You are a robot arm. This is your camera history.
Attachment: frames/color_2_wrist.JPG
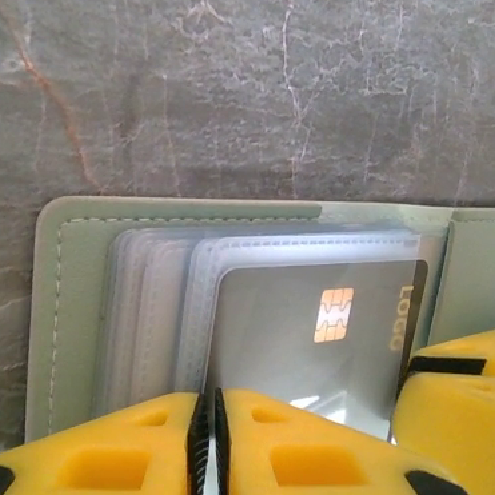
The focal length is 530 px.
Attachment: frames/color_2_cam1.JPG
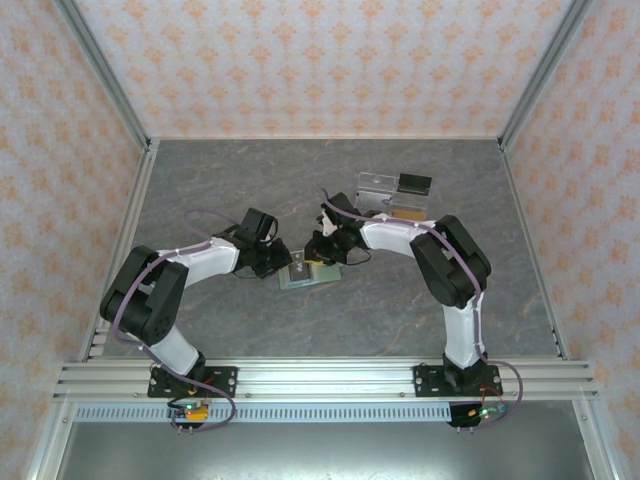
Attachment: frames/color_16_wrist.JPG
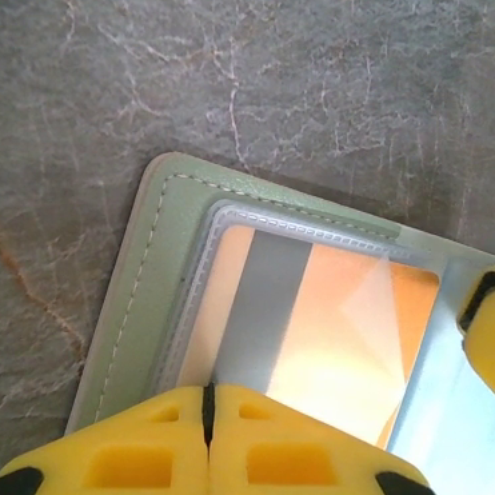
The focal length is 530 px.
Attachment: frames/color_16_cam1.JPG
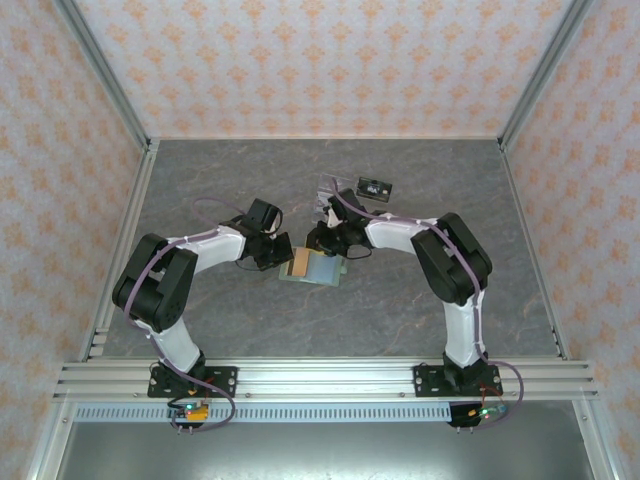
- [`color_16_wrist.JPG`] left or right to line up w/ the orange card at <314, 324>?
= right
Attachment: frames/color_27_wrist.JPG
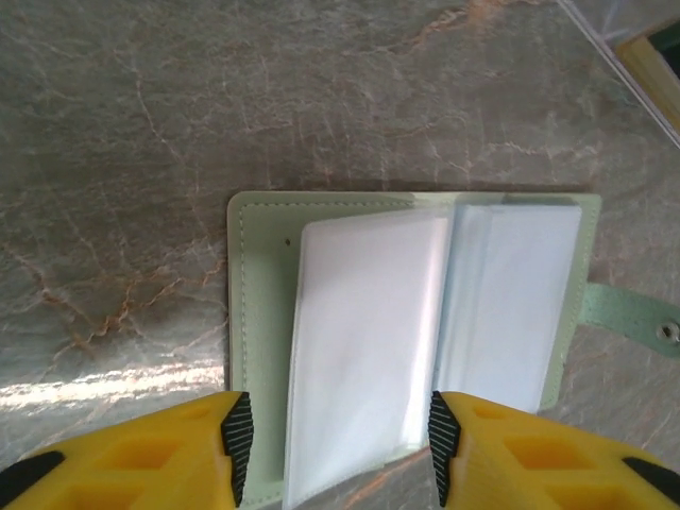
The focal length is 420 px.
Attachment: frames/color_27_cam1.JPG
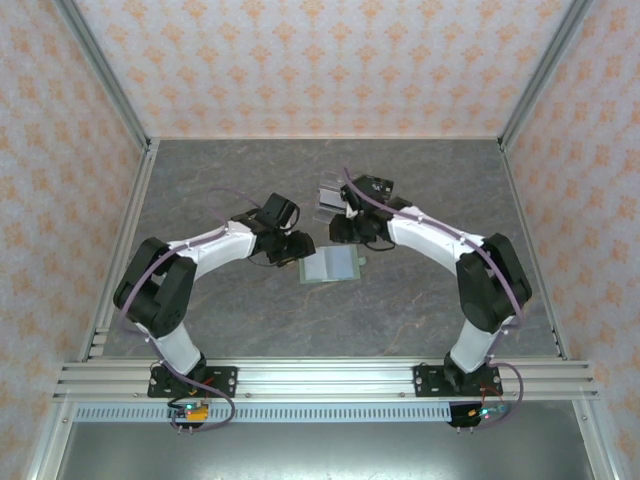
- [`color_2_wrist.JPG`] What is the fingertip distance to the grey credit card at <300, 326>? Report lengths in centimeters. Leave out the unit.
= 2.5
